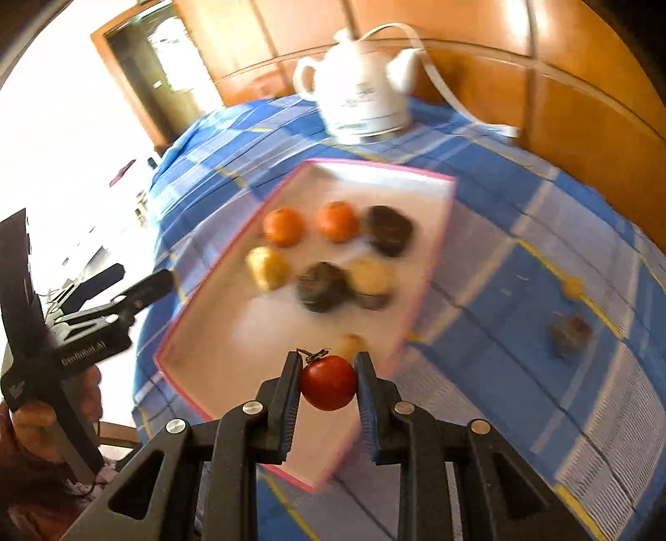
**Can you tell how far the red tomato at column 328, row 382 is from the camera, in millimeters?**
101 mm

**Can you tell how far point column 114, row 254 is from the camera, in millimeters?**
1701 mm

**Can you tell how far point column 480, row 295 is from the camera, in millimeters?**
191 mm

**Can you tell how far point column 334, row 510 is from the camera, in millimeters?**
131 mm

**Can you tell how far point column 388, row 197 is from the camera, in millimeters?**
269 mm

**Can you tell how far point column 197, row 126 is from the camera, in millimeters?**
712 mm

